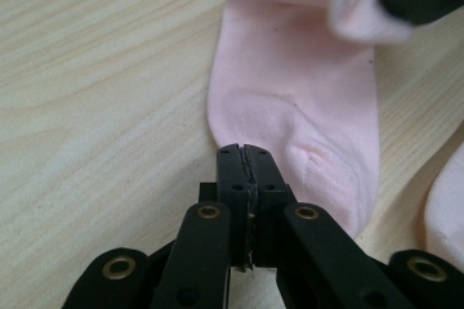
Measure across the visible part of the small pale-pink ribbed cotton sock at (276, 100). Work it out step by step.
Real span ~ 8.0 cm
Opposite edges: (210, 86), (376, 121)
Span in pixels = sqrt((376 - 210)**2 + (121 - 86)**2) = 170 px
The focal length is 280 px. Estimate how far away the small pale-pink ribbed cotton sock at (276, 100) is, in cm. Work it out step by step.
Depth = focal length * real span / span in pixels = 280 * 8.0 / 170 = 13.2 cm
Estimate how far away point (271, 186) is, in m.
0.075
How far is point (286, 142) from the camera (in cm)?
9.6
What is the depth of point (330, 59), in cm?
13.9
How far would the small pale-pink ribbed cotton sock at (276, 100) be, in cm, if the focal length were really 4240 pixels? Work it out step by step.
Depth = focal length * real span / span in pixels = 4240 * 8.0 / 170 = 199.5 cm
